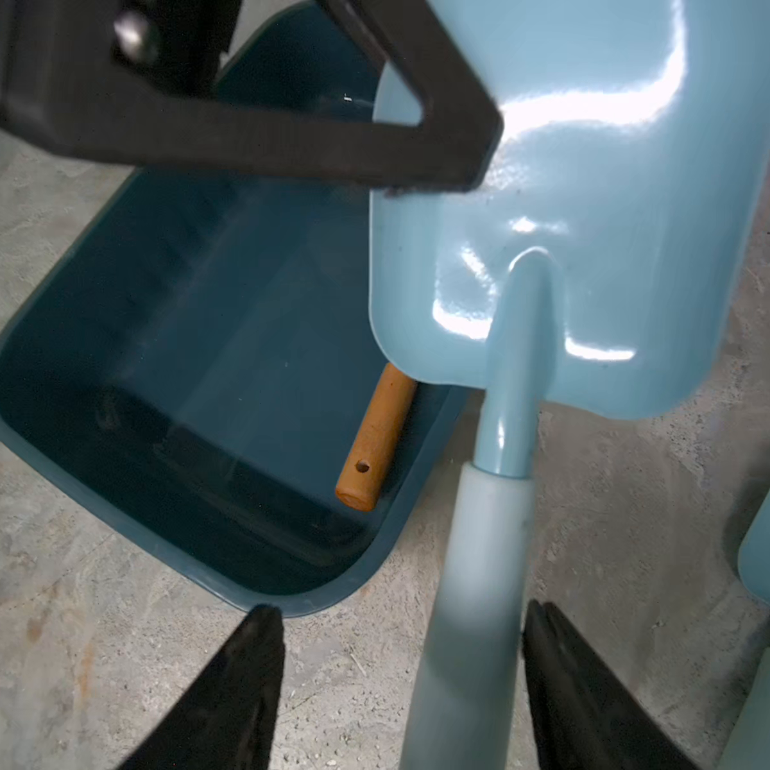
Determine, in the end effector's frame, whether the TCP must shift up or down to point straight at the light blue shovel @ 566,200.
Shift up.
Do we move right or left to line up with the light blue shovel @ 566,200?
The answer is right.
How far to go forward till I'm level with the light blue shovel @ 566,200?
3.8 centimetres along the approach axis.
